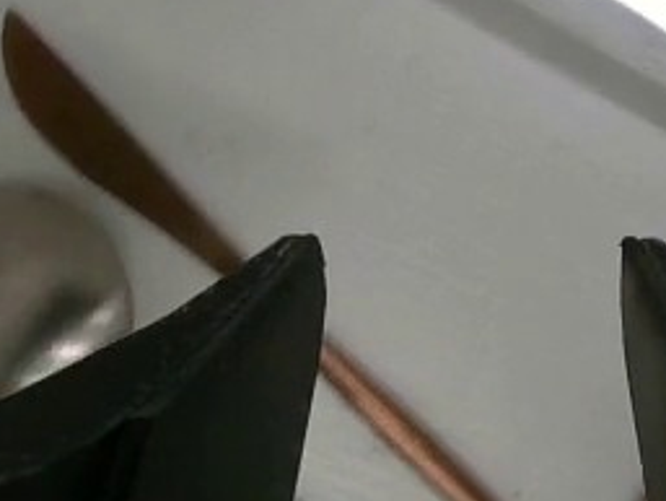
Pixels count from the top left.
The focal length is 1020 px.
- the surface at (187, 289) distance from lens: 25 cm
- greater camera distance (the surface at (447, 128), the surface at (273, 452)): The surface at (447, 128)
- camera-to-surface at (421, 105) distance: 25 cm
